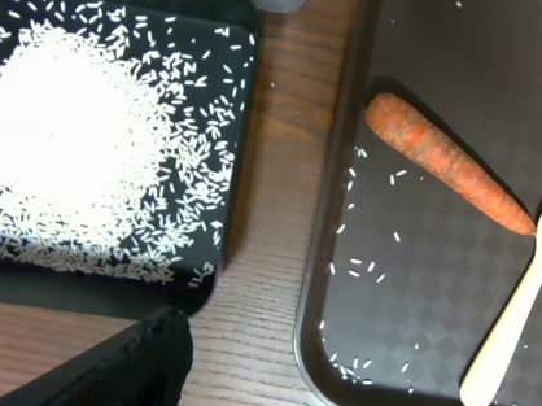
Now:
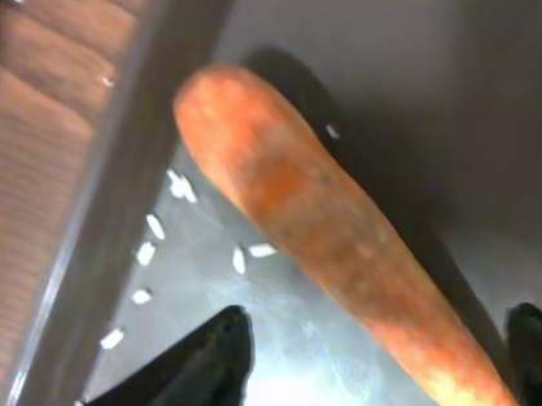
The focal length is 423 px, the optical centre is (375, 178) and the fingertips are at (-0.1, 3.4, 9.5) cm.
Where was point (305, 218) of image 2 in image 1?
[429, 143]
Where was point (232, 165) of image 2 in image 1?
[398, 128]
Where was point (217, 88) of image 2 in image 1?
[387, 101]
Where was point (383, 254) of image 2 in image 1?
[459, 153]
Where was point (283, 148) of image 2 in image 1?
[415, 118]
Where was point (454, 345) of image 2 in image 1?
[495, 187]
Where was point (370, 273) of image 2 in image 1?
[457, 161]
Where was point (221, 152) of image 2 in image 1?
[394, 123]
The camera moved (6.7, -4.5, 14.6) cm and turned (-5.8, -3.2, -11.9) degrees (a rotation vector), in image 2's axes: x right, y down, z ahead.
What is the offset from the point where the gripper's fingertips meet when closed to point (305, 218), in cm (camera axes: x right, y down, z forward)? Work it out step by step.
Same point in image 1: (429, 143)
Lens distortion: small
Corrected for the turn = (429, 143) rotated by (5.8, 3.2, 11.9) degrees = (465, 114)
Shift in x = 465 - 305 = 160 px
Pixels from centre = 465 - 375 = 90 px
Depth = (focal length · move right - pixels from centre · move ahead) / shift = (423 · 6.7 - 90 · 14.6) / 160 = (2834.1 - 1314) / 160 = 1520.1 / 160 = 9.5 cm
Right of the camera = (x - centre x) · depth / focal length = (305 - 375) · 9.5 / 423 = -1.6 cm
Down from the camera = (y - centre y) · depth / focal length = (218 - 178) · 9.5 / 423 = 0.9 cm
Offset = (right, down, depth) - fingertips = (-1.6, 0.9, 9.5) - (-0.1, 3.4, 9.5) = (-1.5, -2.5, 0.0) cm
Between the fingers? no
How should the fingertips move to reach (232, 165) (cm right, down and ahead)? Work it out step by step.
Same point in image 1: (398, 128)
Lens distortion: small
Corrected for the turn = (398, 128) rotated by (5.8, 3.2, 11.9) degrees = (437, 92)
Shift in x = 437 - 232 = 205 px
Pixels from centre = 437 - 375 = 62 px
Depth = (focal length · move right - pixels from centre · move ahead) / shift = (423 · 6.7 - 62 · 14.6) / 205 = (2834.1 - 905.2) / 205 = 1928.9 / 205 = 9.4 cm
Right of the camera = (x - centre x) · depth / focal length = (232 - 375) · 9.4 / 423 = -3.2 cm
Down from the camera = (y - centre y) · depth / focal length = (165 - 178) · 9.4 / 423 = -0.3 cm
Offset = (right, down, depth) - fingertips = (-3.2, -0.3, 9.4) - (-0.1, 3.4, 9.5) = (-3.1, -3.7, -0.1) cm
Between the fingers? no
